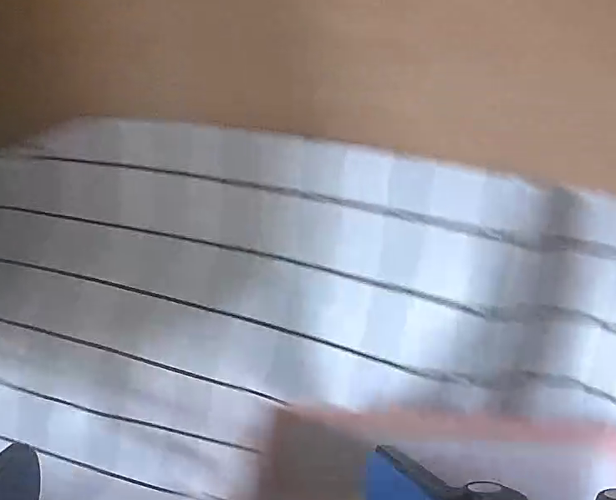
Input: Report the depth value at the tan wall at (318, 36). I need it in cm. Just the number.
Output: 30.1
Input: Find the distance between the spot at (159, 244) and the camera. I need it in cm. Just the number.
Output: 35.5
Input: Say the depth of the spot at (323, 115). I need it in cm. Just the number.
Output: 31.8
